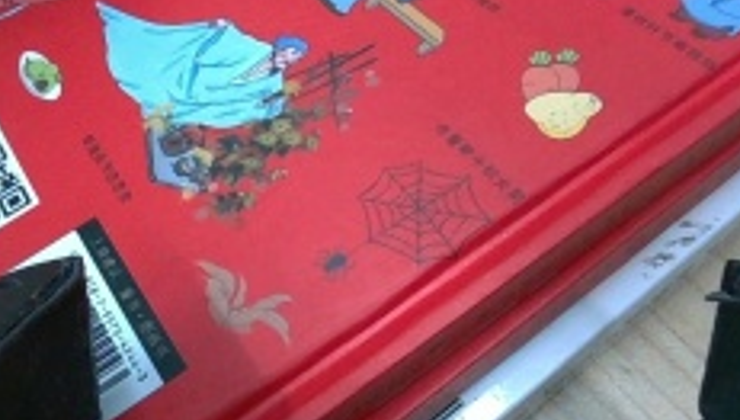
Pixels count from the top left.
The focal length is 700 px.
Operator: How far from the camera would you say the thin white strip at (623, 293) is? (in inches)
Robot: 4.9 inches, roughly.
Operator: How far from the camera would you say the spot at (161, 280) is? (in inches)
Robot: 4.3 inches, roughly.
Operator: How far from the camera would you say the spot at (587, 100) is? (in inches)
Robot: 4.7 inches, roughly.
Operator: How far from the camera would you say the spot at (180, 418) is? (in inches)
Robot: 3.7 inches, roughly.
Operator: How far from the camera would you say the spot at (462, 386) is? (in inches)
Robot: 4.5 inches, roughly.
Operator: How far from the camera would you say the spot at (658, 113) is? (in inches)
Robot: 4.6 inches, roughly.
